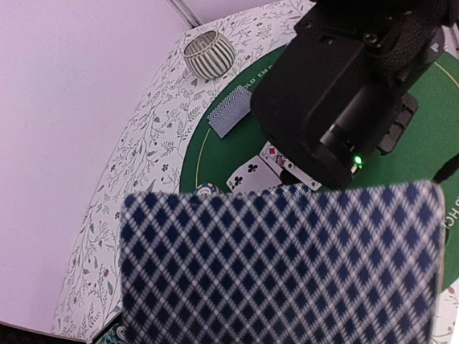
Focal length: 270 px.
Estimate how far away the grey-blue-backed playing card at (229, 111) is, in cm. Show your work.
Real size ≈ 8.8 cm
Endpoints: (213, 128), (250, 92)
Size in pixels = √((250 − 213)² + (128 − 92)²) = 52 px
Distance = focal length × real size ÷ size in pixels = 270 × 8.8 ÷ 52 = 45.7 cm
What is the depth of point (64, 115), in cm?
51.5
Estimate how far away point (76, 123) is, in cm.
54.4
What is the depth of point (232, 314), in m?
0.045
